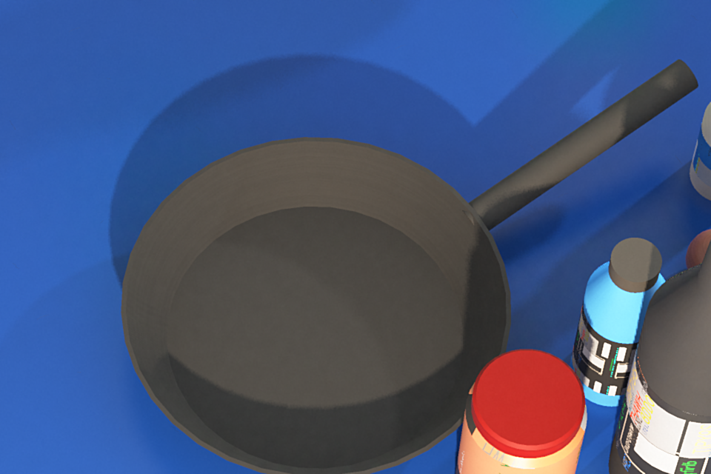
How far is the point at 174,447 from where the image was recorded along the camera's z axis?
1.737 metres

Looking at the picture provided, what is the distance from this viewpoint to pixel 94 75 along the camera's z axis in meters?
1.871

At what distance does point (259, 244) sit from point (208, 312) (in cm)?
5.8

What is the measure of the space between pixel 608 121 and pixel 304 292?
22.1 centimetres

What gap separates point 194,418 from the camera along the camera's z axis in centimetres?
173.2

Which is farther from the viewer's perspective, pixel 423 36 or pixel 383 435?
pixel 423 36

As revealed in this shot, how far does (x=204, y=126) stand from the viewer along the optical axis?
72.98 inches

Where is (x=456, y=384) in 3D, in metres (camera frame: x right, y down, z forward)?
(0.063, 0.092, 1.756)

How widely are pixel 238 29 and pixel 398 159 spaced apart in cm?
17.0

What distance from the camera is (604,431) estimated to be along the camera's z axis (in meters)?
1.752

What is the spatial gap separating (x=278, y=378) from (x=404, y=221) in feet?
0.446

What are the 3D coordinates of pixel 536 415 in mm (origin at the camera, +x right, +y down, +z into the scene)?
(103, 102, 1614)

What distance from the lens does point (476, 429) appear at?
162.7 centimetres

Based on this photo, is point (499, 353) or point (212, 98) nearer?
point (499, 353)

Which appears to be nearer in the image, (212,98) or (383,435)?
(383,435)

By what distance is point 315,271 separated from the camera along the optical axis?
1798mm

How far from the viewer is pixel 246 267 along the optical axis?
1.797 metres
